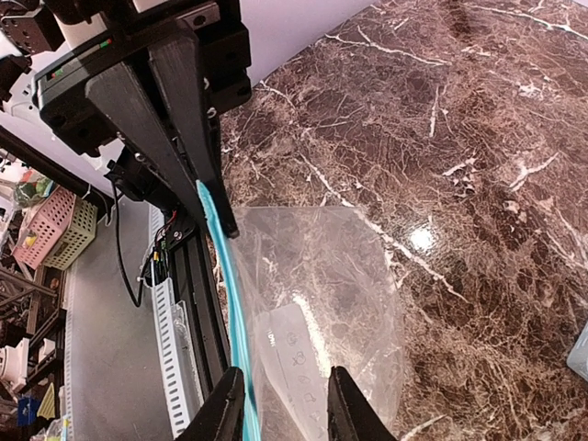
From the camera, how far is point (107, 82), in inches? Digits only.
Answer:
3.8
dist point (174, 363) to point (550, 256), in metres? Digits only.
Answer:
0.439
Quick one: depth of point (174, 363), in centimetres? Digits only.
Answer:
37.2
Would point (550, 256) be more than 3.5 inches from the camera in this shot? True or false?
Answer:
True
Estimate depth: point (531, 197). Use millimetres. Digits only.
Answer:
229
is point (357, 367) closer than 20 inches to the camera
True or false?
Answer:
True
